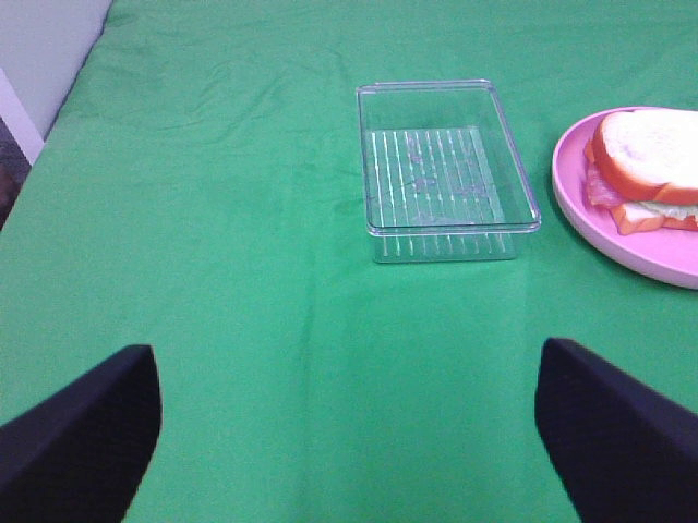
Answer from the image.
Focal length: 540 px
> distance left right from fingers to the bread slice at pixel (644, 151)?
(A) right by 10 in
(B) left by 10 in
(A)
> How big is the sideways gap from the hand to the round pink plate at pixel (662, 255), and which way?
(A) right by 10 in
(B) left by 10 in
(A)
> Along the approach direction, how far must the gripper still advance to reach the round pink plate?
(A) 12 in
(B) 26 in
(A)
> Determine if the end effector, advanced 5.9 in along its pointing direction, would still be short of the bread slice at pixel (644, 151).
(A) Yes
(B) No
(A)
